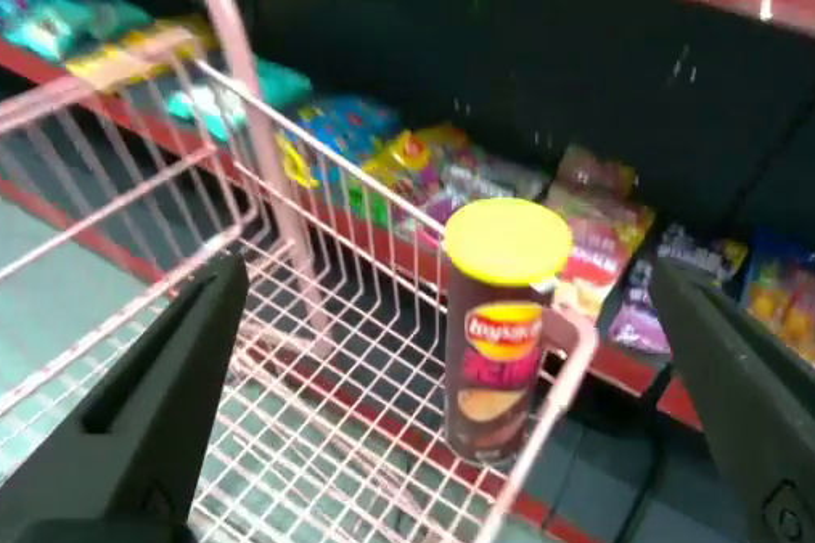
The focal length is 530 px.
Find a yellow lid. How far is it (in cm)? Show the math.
Position in the image: (507, 235)
Opposite edges: (444, 241), (571, 241)
Size in the image = 571 − 444 = 127 px
Actual size ≈ 7.0 cm
Distance from the camera = focal length × actual size ÷ size in the image = 530 × 7.0 ÷ 127 = 29.2 cm
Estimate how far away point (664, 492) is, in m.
0.934
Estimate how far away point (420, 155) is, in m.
0.779
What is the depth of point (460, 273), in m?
0.291
